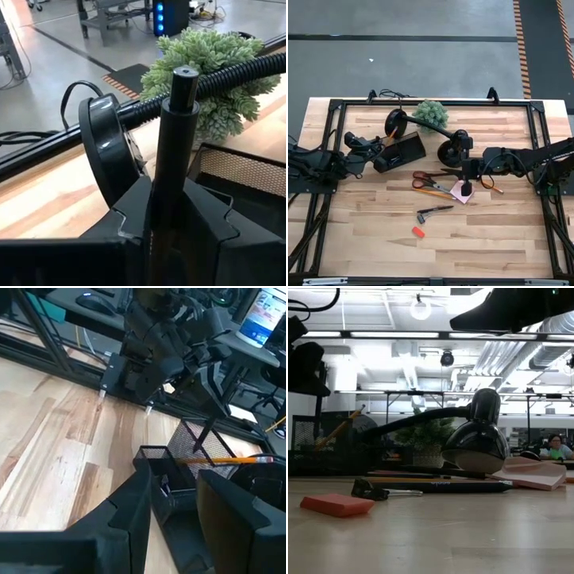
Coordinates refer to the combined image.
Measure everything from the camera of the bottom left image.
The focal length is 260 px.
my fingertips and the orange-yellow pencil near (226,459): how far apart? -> About 25.9 centimetres
